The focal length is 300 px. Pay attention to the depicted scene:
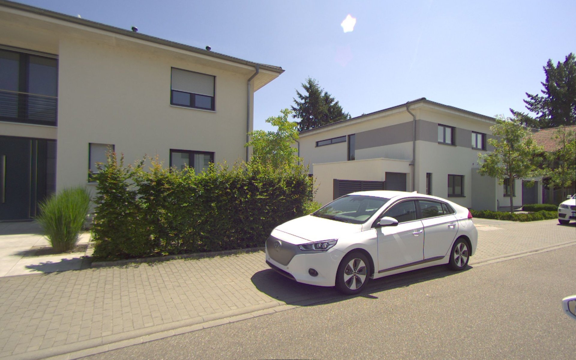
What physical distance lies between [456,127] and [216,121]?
1660 centimetres

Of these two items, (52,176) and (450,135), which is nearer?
(52,176)

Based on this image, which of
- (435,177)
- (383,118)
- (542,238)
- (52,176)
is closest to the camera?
(542,238)

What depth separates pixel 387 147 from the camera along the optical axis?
64.7ft

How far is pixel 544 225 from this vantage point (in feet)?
39.0

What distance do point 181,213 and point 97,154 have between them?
5275 mm

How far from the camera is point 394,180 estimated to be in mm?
17847

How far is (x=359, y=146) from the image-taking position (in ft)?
71.9

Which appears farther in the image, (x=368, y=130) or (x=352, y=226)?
(x=368, y=130)

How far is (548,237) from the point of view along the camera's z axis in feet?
30.6

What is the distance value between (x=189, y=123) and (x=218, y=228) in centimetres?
541

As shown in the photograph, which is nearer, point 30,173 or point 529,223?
point 30,173

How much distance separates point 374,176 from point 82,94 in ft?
45.8

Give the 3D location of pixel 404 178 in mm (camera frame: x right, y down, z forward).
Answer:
(7089, -204, 18287)

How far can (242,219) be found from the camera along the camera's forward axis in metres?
7.04

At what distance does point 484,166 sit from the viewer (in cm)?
1718

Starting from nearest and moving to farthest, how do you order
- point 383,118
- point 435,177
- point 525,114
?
point 435,177 < point 383,118 < point 525,114

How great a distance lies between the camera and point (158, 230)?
6.15 meters

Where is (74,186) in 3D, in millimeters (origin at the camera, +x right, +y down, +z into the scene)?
(-6665, 119, 9117)

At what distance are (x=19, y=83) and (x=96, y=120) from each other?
8.74 feet

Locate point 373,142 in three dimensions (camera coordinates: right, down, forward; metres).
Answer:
(5.83, -2.66, 20.75)

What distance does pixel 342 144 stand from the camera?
23.5 metres

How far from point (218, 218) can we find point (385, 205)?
374cm
